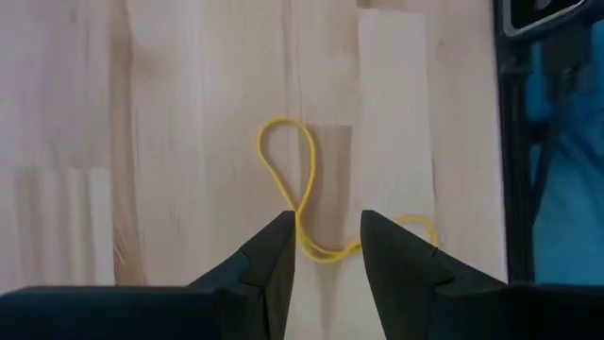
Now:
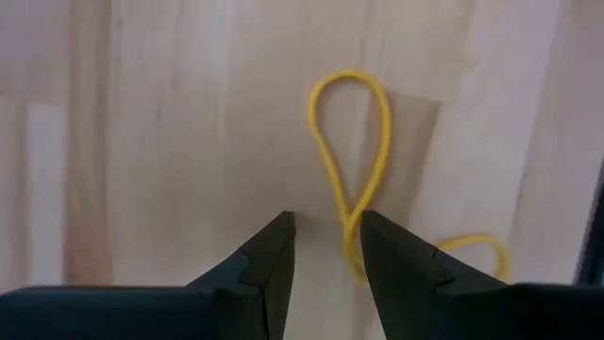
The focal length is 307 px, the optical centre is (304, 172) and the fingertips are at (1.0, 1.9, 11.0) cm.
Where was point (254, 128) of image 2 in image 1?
[223, 163]
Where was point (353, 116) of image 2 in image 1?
[288, 145]
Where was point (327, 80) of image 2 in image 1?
[266, 125]
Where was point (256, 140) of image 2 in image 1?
[225, 170]
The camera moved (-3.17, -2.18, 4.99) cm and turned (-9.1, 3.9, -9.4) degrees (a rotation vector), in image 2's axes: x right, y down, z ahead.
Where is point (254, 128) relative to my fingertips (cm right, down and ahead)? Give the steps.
Match in image 1: (223, 163)
Lens distortion: small
Corrected for the turn = (223, 163) rotated by (9.1, -3.9, 9.4) degrees = (205, 97)
Disparity in x = 205 - 254 = -49 px
Pixels from centre = 205 - 304 = -99 px
Depth = (focal length · move right - pixels from centre · move ahead) / disparity = (307 · (-3.17) - (-99) · 4.99) / (-49) = (-973.19 - (-494.01)) / (-49) = -479.18 / (-49) = 9.8 cm
Right of the camera = (x - centre x) · depth / focal length = (254 - 304) · 9.8 / 307 = -1.6 cm
Down from the camera = (y - centre y) · depth / focal length = (128 - 172) · 9.8 / 307 = -1.4 cm
Offset = (right, down, depth) - fingertips = (-1.6, -1.4, 9.8) - (1.0, 1.9, 11.0) = (-2.6, -3.3, -1.2) cm
Between the fingers? no
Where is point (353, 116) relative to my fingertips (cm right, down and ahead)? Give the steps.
Match in image 1: (288, 145)
Lens distortion: small
Corrected for the turn = (288, 145) rotated by (9.1, -3.9, 9.4) degrees = (275, 91)
Disparity in x = 275 - 353 = -78 px
Pixels from centre = 275 - 304 = -29 px
Depth = (focal length · move right - pixels from centre · move ahead) / disparity = (307 · (-3.17) - (-29) · 4.99) / (-78) = (-973.19 - (-144.71)) / (-78) = -828.48 / (-78) = 10.6 cm
Right of the camera = (x - centre x) · depth / focal length = (353 - 304) · 10.6 / 307 = 1.7 cm
Down from the camera = (y - centre y) · depth / focal length = (116 - 172) · 10.6 / 307 = -1.9 cm
Offset = (right, down, depth) - fingertips = (1.7, -1.9, 10.6) - (1.0, 1.9, 11.0) = (0.7, -3.8, -0.4) cm
Between the fingers? no
